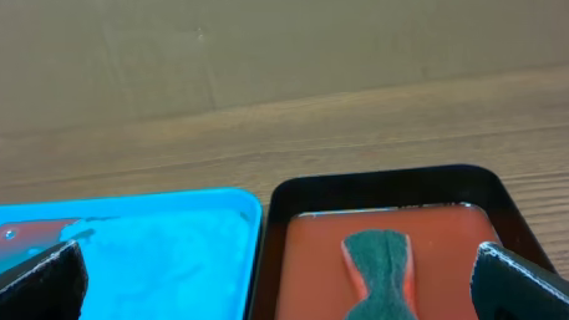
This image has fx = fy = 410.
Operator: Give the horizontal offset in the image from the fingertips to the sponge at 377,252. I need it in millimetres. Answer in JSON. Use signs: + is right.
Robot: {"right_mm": 73}
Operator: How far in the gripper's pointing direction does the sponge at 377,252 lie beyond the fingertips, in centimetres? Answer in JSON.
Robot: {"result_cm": 15.4}
